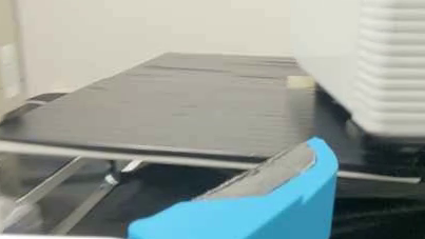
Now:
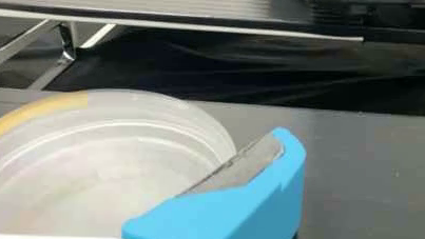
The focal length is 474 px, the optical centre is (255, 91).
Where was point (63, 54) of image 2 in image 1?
[106, 178]
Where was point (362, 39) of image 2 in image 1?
[417, 180]
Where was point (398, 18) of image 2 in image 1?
out of view
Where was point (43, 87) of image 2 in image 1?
[85, 215]
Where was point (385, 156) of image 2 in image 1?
out of view
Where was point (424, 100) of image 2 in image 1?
out of view
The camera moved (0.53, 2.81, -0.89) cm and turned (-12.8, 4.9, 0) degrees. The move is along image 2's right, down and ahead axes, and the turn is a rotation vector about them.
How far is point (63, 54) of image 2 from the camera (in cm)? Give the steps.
Match in image 1: (106, 178)
Lens distortion: small
Corrected for the turn = (106, 178) rotated by (12.8, -4.9, 0) degrees = (63, 72)
Parallax in y = 72 - 54 = 18 px
Pixels from centre = 72 - 91 = -19 px
Depth = (focal length * move down - pixels from centre * move ahead) / parallax = (474 * 2.81 - (-19) * (-0.89)) / 18 = (1331.94 - 16.91) / 18 = 1315.03 / 18 = 73.1 cm
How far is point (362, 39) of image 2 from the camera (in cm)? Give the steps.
Match in image 1: (417, 180)
Lens distortion: small
Corrected for the turn = (417, 180) rotated by (12.8, -4.9, 0) degrees = (371, 72)
Parallax in y = 72 - 39 = 33 px
Pixels from centre = 72 - 91 = -19 px
Depth = (focal length * move down - pixels from centre * move ahead) / parallax = (474 * 2.81 - (-19) * (-0.89)) / 33 = (1331.94 - 16.91) / 33 = 1315.03 / 33 = 39.8 cm
